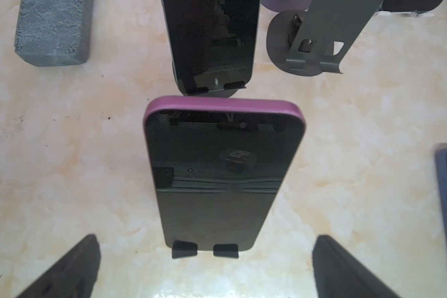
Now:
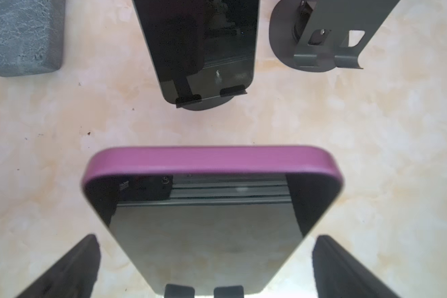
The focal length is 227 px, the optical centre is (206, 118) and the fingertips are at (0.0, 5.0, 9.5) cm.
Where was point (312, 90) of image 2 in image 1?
[301, 91]
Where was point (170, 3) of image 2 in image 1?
[188, 11]
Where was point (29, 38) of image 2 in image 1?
[64, 34]
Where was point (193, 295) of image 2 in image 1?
[196, 250]
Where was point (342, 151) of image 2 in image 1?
[325, 143]
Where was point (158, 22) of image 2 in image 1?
[176, 26]
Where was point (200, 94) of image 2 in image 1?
[207, 87]
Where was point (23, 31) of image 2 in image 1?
[60, 28]
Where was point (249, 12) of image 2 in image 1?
[249, 23]
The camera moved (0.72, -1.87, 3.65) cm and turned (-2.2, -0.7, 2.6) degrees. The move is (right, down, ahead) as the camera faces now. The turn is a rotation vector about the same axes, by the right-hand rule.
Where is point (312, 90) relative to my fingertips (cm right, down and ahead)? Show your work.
Match in image 1: (301, 91)
Lens distortion: small
Without the rotation = (301, 91) rotated by (2.2, 0.7, -2.6) degrees = (303, 78)
Disparity in y = 78 - 90 = -12 px
Pixels from centre = 78 - 118 = -40 px
Depth = (focal length * move down - pixels from centre * move ahead) / disparity = (227 * (-1.87) - (-40) * 3.65) / (-12) = (-424.49 - (-146)) / (-12) = -278.49 / (-12) = 23.2 cm
Right of the camera: about 10.9 cm
Down from the camera: about -2.6 cm
Offset = (right, down, depth) - fingertips = (10.9, -2.6, 23.2) - (0.0, 5.0, 9.5) = (10.9, -7.6, 13.7) cm
Is that point where the fingertips would close? no
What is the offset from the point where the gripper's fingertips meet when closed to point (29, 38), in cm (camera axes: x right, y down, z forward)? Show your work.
Match in image 1: (64, 34)
Lens distortion: small
Without the rotation = (64, 34) rotated by (2.2, 0.7, -2.6) degrees = (62, 31)
Disparity in x = 62 - 29 = 33 px
Pixels from centre = 62 - 206 = -144 px
Depth = (focal length * move right - pixels from centre * move ahead) / disparity = (227 * 0.72 - (-144) * 3.65) / 33 = (163.44 - (-525.6)) / 33 = 689.04 / 33 = 20.9 cm
Right of the camera: about -16.3 cm
Down from the camera: about -6.9 cm
Offset = (right, down, depth) - fingertips = (-16.3, -6.9, 20.9) - (0.0, 5.0, 9.5) = (-16.3, -11.9, 11.4) cm
Is that point where the fingertips would close? no
